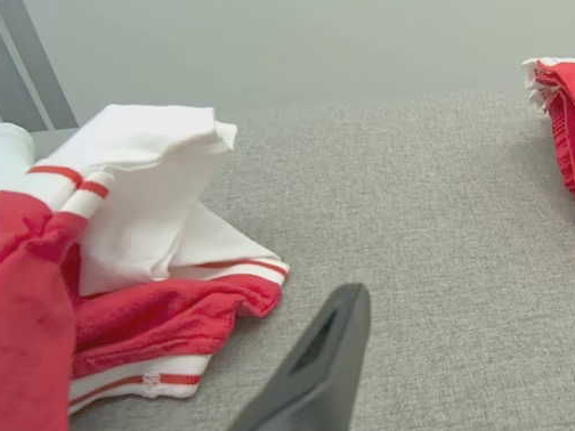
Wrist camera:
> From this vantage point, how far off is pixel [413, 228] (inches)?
10.8 inches
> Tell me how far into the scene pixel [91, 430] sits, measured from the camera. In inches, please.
8.4 inches
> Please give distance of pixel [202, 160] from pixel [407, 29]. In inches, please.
21.1 inches
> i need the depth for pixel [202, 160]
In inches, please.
9.1 inches
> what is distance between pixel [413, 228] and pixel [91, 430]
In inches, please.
6.1 inches
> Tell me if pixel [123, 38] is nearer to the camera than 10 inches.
no
